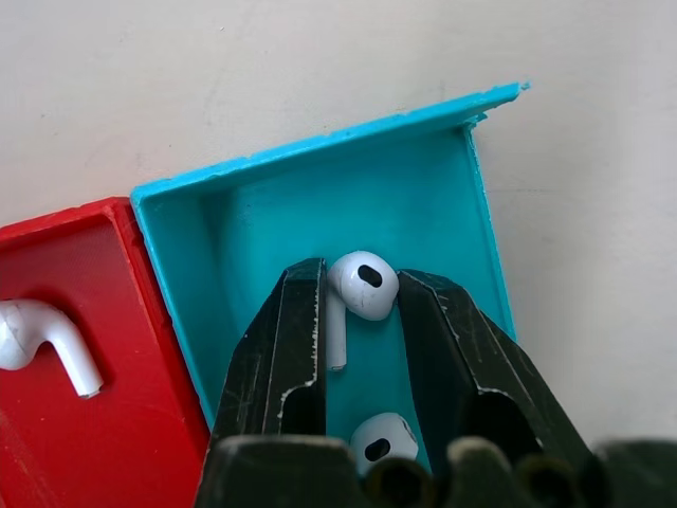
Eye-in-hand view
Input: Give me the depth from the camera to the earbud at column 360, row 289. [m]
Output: Roughly 0.091 m.
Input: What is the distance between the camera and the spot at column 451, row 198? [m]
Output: Roughly 0.107 m.
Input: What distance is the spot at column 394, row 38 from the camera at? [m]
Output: Roughly 0.107 m.
